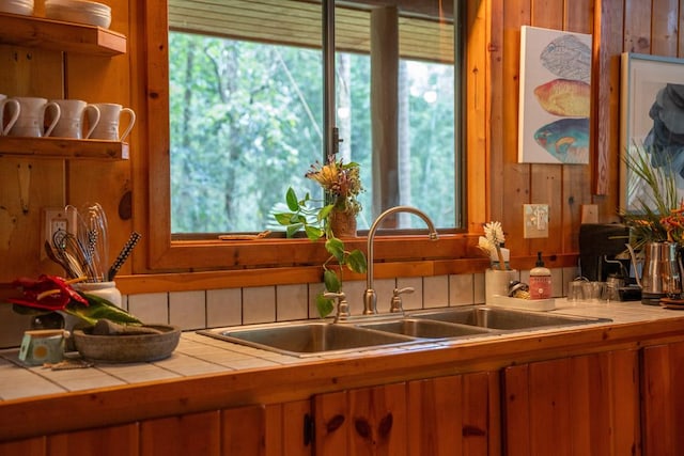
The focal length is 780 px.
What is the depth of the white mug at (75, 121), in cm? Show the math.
Opposite edges: (50, 134), (99, 109)
True size ~ 13.1 cm
Apparent size = sqrt((99 - 50)**2 + (134 - 109)**2) = 55 px
Depth = focal length * true size / apparent size = 780 * 13.1 / 55 = 185.8 cm
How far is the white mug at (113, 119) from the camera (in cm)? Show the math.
Opposite edges: (86, 138), (134, 112)
True size ~ 13.3 cm
Apparent size = sqrt((134 - 86)**2 + (138 - 112)**2) = 55 px
Depth = focal length * true size / apparent size = 780 * 13.3 / 55 = 188.6 cm
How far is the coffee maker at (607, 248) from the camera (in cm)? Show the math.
Opposite edges: (604, 223), (604, 281)
True size ~ 20.8 cm
Apparent size = 281 - 223 = 58 px
Depth = focal length * true size / apparent size = 780 * 20.8 / 58 = 279.7 cm
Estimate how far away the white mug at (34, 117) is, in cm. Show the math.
Opposite edges: (7, 134), (60, 106)
True size ~ 13.7 cm
Apparent size = sqrt((60 - 7)**2 + (134 - 106)**2) = 60 px
Depth = focal length * true size / apparent size = 780 * 13.7 / 60 = 178.1 cm
